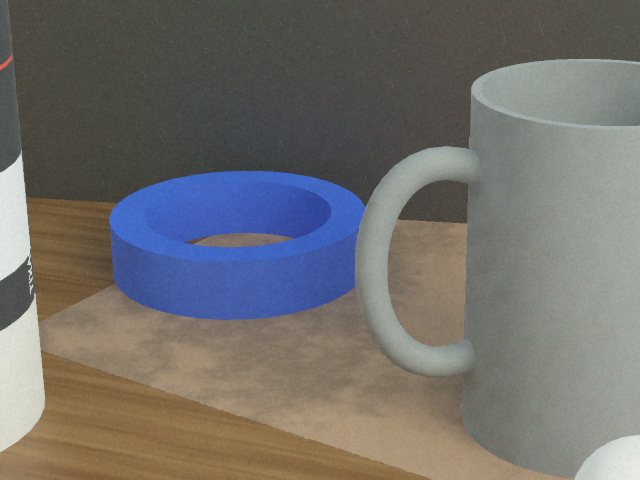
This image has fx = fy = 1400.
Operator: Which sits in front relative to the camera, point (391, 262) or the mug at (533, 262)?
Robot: the mug at (533, 262)
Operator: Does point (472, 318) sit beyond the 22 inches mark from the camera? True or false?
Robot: false
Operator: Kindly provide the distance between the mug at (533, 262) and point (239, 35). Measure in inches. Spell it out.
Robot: ten inches
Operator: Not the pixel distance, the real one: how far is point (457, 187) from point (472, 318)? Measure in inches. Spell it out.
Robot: seven inches
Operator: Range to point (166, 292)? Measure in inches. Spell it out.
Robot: twenty-one inches
